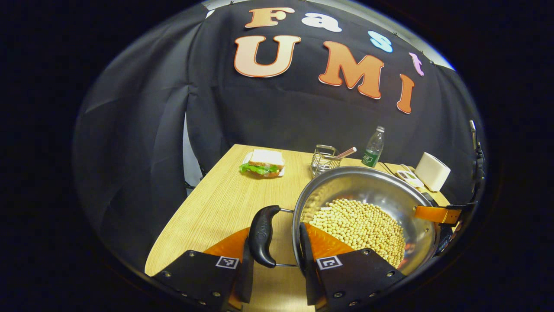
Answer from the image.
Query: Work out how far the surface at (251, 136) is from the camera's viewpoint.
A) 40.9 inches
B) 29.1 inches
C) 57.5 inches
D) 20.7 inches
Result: B) 29.1 inches
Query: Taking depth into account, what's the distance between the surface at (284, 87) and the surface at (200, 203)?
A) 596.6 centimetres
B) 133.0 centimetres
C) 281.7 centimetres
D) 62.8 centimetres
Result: D) 62.8 centimetres
